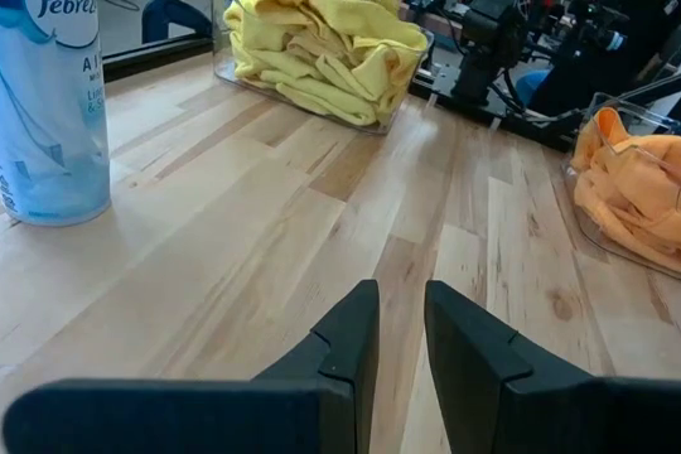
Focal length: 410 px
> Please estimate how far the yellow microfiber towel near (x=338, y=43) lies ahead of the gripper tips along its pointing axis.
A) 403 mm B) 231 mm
A) 403 mm
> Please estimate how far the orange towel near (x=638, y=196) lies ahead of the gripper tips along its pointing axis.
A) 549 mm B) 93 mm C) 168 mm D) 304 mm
D) 304 mm
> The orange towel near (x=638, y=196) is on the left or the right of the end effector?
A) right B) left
A) right
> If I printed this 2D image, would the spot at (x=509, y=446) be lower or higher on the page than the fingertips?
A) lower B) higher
A) lower
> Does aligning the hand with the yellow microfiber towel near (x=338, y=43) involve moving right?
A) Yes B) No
B) No
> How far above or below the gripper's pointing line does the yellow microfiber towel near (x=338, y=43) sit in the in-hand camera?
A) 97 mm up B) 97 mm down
A) 97 mm up
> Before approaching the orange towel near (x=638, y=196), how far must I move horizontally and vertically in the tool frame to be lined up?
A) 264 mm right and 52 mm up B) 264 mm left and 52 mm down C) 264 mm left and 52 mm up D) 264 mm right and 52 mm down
D) 264 mm right and 52 mm down
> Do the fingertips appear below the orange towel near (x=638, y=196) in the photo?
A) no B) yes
B) yes
